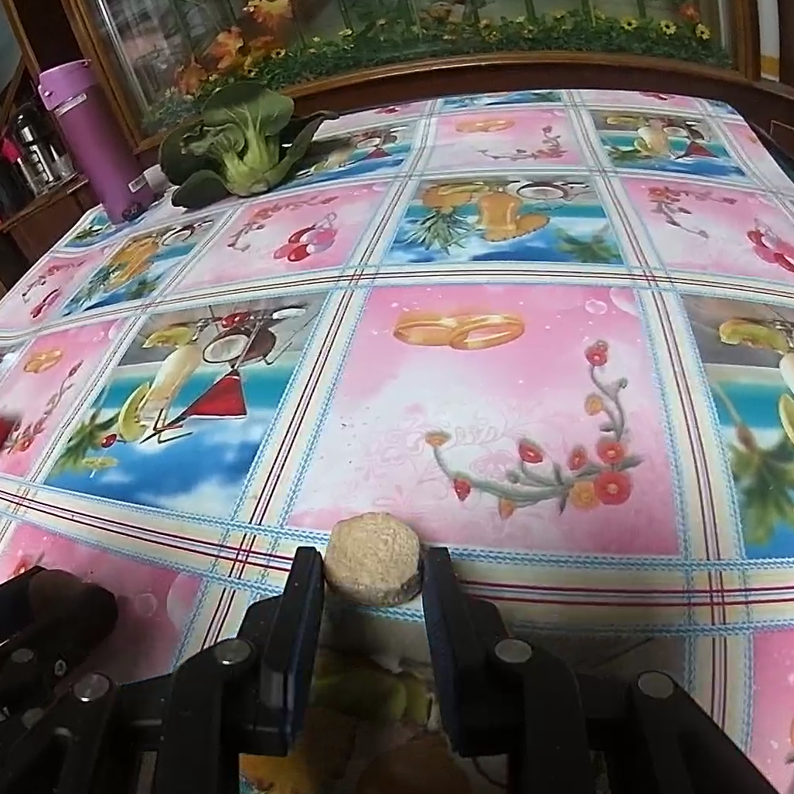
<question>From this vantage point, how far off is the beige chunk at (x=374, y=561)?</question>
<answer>Approximately 11.5 cm.</answer>
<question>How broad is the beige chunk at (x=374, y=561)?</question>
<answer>Probably around 2.4 cm.</answer>
